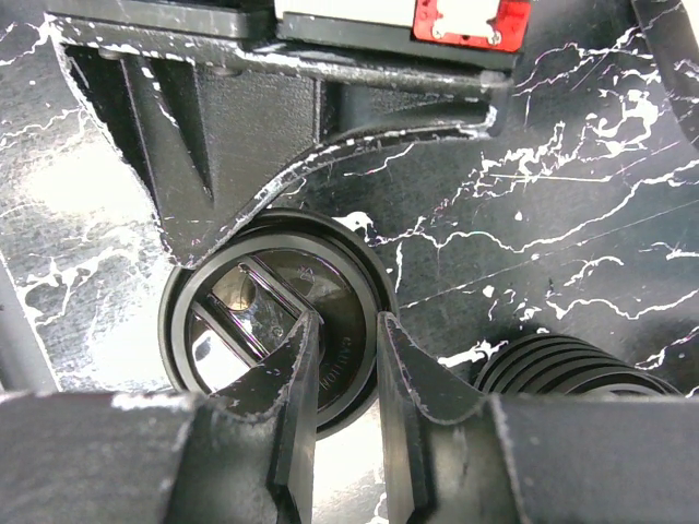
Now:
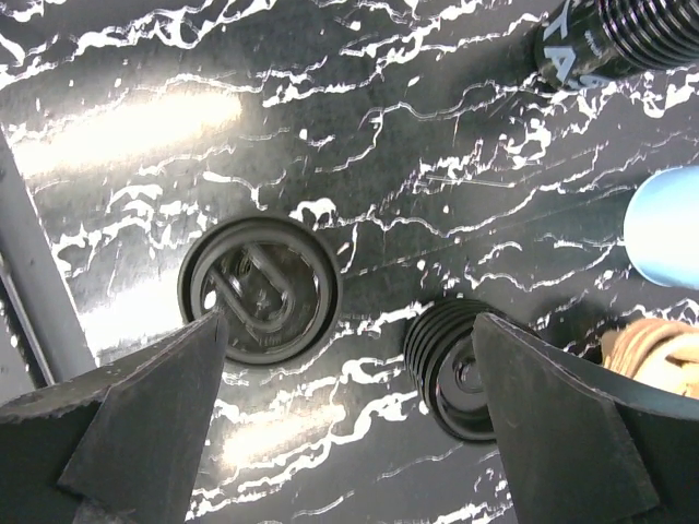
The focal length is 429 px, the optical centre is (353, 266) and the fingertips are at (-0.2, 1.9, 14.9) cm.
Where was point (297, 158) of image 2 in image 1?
[319, 163]
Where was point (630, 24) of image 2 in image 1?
out of view
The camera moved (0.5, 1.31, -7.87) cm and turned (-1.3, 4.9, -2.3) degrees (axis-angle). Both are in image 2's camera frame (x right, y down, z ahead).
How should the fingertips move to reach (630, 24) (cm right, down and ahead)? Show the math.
In image 1: out of view, so can't triangulate
Depth ≈ 24.4 cm
Right of the camera ≈ 16.0 cm
Down from the camera ≈ -14.0 cm
From the fingertips = (right, down, depth) - fingertips = (16.0, -14.0, 24.4) - (-0.2, 1.9, 14.9) = (16.2, -15.9, 9.5) cm
Between the fingers? no
